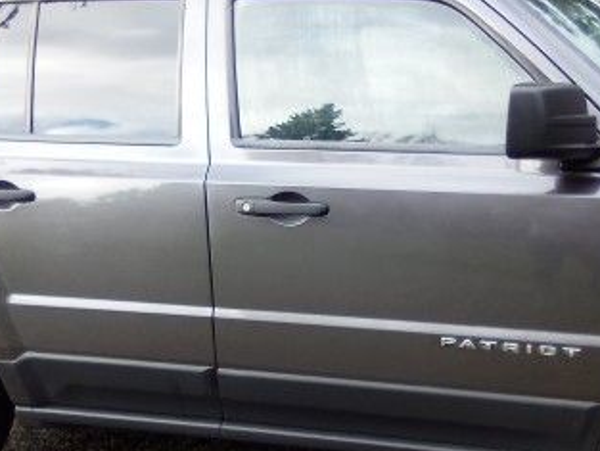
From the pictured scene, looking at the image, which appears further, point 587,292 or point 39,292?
point 39,292

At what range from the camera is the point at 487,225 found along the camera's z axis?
281 cm

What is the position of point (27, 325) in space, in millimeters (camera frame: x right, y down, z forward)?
(-927, 339, 3279)

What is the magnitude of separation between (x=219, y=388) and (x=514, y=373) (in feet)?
3.11

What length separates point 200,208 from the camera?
3.04m

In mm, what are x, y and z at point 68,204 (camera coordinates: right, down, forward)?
(-756, -68, 3162)

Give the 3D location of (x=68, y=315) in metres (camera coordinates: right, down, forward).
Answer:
(-0.78, 0.30, 3.23)

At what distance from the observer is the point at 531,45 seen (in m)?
2.87

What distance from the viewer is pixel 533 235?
9.09 feet

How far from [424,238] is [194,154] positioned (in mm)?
776

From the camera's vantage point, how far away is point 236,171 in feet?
9.94

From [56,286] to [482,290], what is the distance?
1.39 metres

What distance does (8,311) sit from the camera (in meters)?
3.29

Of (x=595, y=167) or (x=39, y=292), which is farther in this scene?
(x=39, y=292)

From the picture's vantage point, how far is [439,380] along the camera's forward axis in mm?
2932

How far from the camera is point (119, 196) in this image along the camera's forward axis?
3115 mm

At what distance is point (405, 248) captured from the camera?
288 centimetres

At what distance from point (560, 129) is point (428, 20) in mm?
609

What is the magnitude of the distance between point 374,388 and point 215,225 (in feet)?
2.30

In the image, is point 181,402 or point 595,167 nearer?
point 595,167

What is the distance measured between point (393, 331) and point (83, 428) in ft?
5.92
